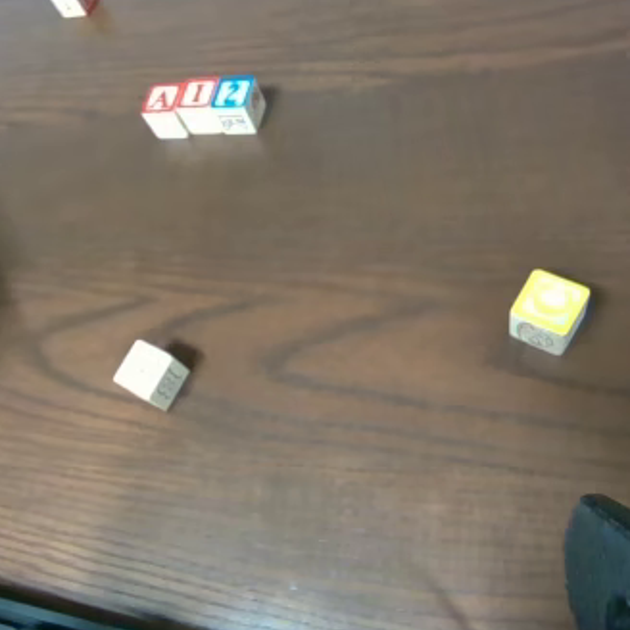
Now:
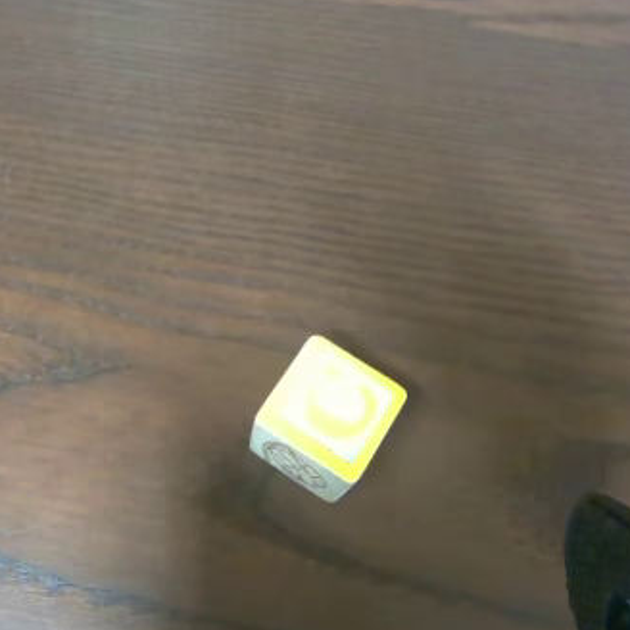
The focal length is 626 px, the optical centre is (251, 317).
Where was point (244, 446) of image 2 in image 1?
[507, 335]
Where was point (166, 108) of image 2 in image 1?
[430, 162]
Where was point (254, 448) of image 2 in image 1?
[512, 333]
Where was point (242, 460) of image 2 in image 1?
[507, 342]
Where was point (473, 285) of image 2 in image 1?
out of view
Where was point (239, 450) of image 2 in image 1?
[504, 338]
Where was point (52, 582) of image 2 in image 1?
[420, 405]
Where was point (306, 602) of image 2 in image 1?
[551, 404]
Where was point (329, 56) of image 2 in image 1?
[526, 105]
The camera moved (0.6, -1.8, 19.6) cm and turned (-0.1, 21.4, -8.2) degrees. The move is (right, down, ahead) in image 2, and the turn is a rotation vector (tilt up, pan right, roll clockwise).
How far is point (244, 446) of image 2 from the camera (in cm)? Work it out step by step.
Same point in image 1: (507, 335)
Lens distortion: small
Without the rotation = (507, 335) rotated by (0.1, -21.4, 8.2) degrees = (256, 350)
Disparity in y = 350 - 446 = -96 px
Pixels from centre = 350 - 317 = 33 px
Depth = (focal length · move down - pixels from centre · move ahead) / disparity = (626 · (-1.8) - 33 · 19.6) / (-96) = (-1126.8 - 646.8) / (-96) = -1773.6 / (-96) = 18.5 cm
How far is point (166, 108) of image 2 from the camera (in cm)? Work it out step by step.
Same point in image 1: (430, 162)
Lens distortion: small
Without the rotation = (430, 162) rotated by (0.1, -21.4, 8.2) degrees = (212, 177)
Disparity in y = 177 - 108 = 69 px
Pixels from centre = 177 - 317 = -140 px
Depth = (focal length · move down - pixels from centre · move ahead) / disparity = (626 · (-1.8) - (-140) · 19.6) / 69 = (-1126.8 - (-2744)) / 69 = 1617.2 / 69 = 23.4 cm
